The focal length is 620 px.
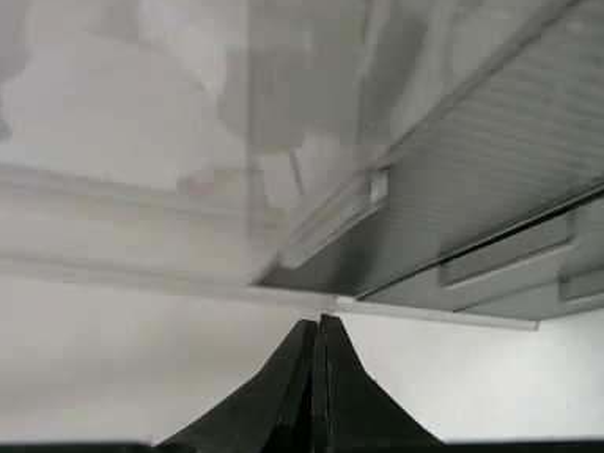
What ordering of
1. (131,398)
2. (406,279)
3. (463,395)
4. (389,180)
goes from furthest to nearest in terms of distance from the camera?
(131,398)
(463,395)
(406,279)
(389,180)

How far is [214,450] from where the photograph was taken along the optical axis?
0.072 meters

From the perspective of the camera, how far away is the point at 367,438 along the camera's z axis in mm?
76

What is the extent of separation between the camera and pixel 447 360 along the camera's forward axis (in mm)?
409

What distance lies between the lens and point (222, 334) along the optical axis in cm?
68.7

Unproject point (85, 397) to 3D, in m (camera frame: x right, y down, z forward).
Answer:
(-0.235, 0.186, 0.685)

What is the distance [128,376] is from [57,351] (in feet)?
0.260

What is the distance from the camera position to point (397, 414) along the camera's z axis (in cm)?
8.5

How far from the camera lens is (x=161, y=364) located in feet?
2.256

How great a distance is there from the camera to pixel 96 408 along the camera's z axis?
69.5 cm

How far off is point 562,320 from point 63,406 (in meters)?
0.566

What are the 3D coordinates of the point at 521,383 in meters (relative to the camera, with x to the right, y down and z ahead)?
(0.120, 0.085, 0.328)

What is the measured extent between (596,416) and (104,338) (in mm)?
516

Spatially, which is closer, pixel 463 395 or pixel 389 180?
pixel 389 180

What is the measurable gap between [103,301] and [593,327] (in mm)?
491

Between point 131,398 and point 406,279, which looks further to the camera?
point 131,398

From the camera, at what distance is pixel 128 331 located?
65.9cm

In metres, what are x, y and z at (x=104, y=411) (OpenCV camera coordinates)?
(-0.220, 0.207, 0.700)

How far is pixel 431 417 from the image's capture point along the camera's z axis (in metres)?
0.419

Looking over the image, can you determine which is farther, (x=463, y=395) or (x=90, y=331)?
(x=90, y=331)

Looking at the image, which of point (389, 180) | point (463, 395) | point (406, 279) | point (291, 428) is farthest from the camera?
point (463, 395)

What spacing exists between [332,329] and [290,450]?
0.187ft

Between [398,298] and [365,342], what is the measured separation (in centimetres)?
28.0
